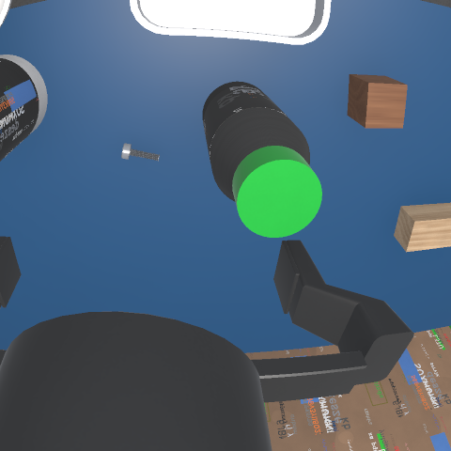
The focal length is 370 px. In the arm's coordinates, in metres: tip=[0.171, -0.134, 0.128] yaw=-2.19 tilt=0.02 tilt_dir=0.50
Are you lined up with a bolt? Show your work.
Bolt: pixel (142, 154)
Where the gripper would land: (159, 154)
Error right in the picture ≈ -0.010 m
Error up in the picture ≈ 0.000 m
Picture right, in the arm's axes = (cos(yaw), sin(yaw)) = (cos(-2.19), sin(-2.19)) = (-0.580, -0.814)
Picture up, in the arm's axes = (-sin(yaw), cos(yaw)) = (0.814, -0.580)
Move = error right * picture right + error up * picture up = -0.010 * (-0.580, -0.814) + 0.000 * (0.814, -0.580) = (0.006, 0.008) m
Target = tip + move = (0.171, -0.134) + (0.006, 0.008) = (0.177, -0.126) m
Distance to move = sqrt(0.006^2 + 0.008^2) = 0.010 m
Lined up (within 0.02 m)? 0.010 < 0.02, so yes
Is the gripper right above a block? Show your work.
Block: pixel (377, 101)
Where the gripper would land: (159, 154)
Error right in the picture ≈ 0.123 m
Error up in the picture ≈ 0.048 m
Picture right, in the arm's axes = (cos(yaw), sin(yaw)) = (cos(-2.19), sin(-2.19)) = (-0.580, -0.814)
Picture up, in the arm's axes = (-sin(yaw), cos(yaw)) = (0.814, -0.580)
Move = error right * picture right + error up * picture up = 0.123 * (-0.580, -0.814) + 0.048 * (0.814, -0.580) = (-0.032, -0.128) m
Target = tip + move = (0.171, -0.134) + (-0.032, -0.128) = (0.139, -0.262) m
Distance to move = sqrt((-0.032)^2 + (-0.128)^2) = 0.132 m
Lined up (within 0.02 m)? 0.132 >= 0.02, so no
